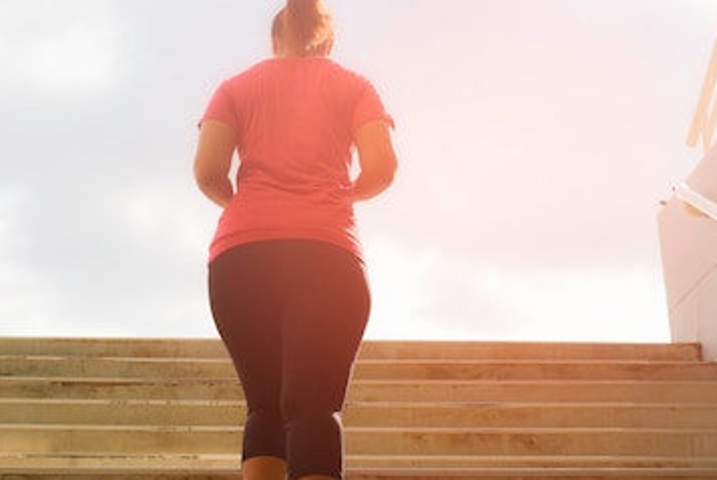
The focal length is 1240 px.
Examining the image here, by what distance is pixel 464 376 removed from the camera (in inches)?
217

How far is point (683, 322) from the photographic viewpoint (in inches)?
257

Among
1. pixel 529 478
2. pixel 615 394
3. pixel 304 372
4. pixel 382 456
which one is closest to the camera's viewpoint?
pixel 304 372

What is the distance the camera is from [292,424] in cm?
237

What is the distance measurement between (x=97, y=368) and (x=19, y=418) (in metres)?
0.77

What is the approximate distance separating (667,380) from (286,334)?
12.0ft

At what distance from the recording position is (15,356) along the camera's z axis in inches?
221

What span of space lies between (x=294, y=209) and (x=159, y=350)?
3423mm

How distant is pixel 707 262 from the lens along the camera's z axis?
614 centimetres

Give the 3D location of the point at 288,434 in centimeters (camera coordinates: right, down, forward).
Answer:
(-14, 37, 237)

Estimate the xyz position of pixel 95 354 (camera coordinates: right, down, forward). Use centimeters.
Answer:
(-124, 54, 578)

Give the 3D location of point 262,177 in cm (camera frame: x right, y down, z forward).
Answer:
(-20, -13, 257)

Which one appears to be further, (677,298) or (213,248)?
(677,298)

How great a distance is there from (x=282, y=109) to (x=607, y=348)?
12.2 ft

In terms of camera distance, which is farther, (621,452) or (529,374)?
(529,374)

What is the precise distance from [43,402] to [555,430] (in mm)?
1948

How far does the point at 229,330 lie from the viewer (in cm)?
250

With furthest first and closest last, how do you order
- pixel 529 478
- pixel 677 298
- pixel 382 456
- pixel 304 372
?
pixel 677 298, pixel 382 456, pixel 529 478, pixel 304 372

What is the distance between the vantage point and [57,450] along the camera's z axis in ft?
14.5

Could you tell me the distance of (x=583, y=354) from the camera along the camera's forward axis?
5.92 meters

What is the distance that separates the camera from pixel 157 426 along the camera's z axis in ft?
15.3

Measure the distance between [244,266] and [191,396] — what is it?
2.69m

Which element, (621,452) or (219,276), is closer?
(219,276)
